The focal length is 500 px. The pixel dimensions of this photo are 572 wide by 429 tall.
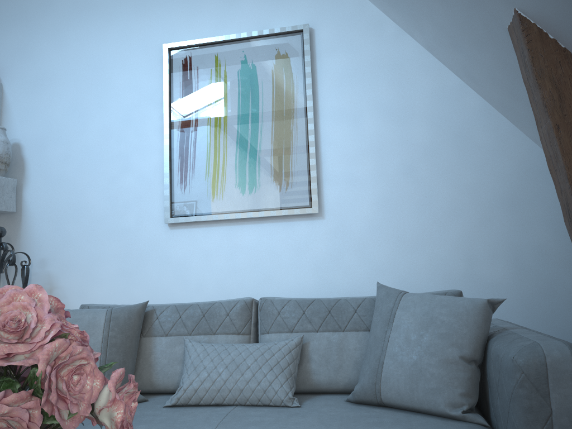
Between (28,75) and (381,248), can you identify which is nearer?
(381,248)

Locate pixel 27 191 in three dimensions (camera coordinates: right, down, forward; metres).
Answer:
(-1.75, -0.15, 3.34)

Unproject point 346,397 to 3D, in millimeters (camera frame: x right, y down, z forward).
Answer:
(252, 760, 2059)

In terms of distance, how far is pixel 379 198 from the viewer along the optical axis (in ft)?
9.46

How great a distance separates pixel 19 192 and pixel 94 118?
72cm

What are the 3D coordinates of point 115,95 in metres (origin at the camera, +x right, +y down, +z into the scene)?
(-1.14, -0.80, 3.31)

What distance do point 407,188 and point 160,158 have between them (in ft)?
5.12

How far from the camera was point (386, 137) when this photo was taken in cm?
292

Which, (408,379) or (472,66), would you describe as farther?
(472,66)

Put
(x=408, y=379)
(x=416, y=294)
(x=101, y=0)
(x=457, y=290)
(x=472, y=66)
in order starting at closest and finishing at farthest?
(x=408, y=379)
(x=416, y=294)
(x=457, y=290)
(x=472, y=66)
(x=101, y=0)

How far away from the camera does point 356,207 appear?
290 centimetres

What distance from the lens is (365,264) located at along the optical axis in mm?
2848

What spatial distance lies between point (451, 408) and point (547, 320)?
1.24 metres

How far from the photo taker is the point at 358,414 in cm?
179

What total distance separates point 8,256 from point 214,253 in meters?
1.25

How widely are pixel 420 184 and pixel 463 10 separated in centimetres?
95

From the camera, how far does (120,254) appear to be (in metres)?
3.15

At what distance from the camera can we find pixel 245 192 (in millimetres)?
3008

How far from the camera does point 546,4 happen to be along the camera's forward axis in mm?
1818

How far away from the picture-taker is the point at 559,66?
6.28 feet

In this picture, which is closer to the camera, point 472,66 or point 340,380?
point 340,380

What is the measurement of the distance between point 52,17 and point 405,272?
2.97 metres

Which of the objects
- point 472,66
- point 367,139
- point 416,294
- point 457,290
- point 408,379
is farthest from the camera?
point 367,139
